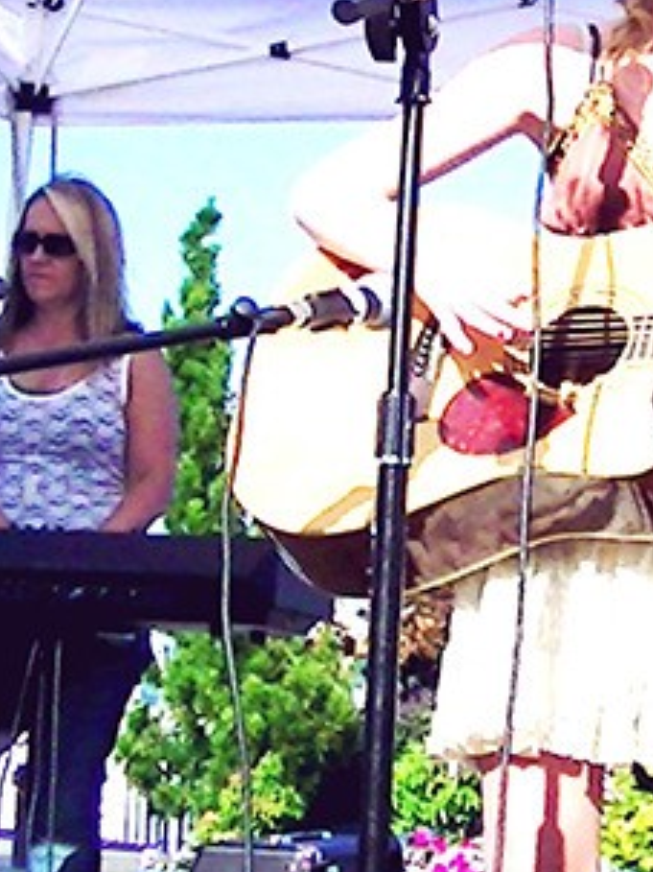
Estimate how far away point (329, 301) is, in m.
2.922
